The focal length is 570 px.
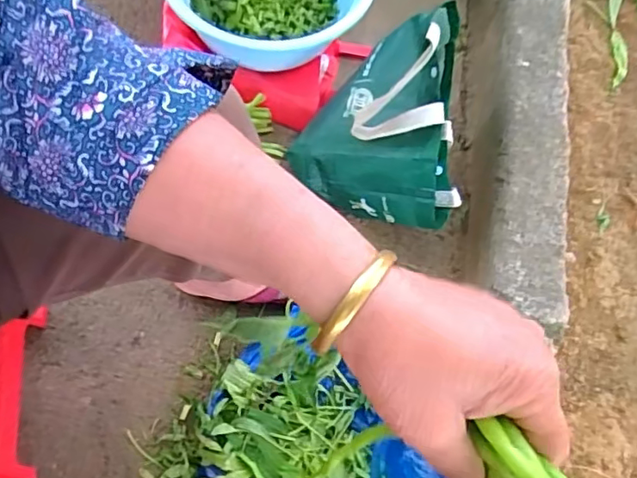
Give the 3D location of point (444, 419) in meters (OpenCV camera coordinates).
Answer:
(0.051, 0.075, 0.233)

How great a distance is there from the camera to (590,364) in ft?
2.527

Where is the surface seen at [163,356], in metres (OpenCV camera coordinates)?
(-0.209, 0.159, 0.727)

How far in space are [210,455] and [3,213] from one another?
42.8 centimetres

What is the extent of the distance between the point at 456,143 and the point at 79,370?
639 millimetres

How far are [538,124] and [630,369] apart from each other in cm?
34.5

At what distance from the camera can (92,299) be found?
2.427ft

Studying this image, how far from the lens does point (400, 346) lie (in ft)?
0.757

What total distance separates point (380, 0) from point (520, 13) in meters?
0.257

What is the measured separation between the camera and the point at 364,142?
0.742m

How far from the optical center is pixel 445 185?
0.724 meters

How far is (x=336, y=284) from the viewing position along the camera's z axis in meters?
0.236

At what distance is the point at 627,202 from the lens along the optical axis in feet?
2.882

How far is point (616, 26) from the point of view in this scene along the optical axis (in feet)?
3.343

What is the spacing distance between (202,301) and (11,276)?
1.358ft

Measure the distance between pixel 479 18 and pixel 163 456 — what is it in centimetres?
84.8

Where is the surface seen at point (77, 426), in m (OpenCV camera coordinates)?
(-0.307, 0.239, 0.678)

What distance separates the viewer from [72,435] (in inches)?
26.49
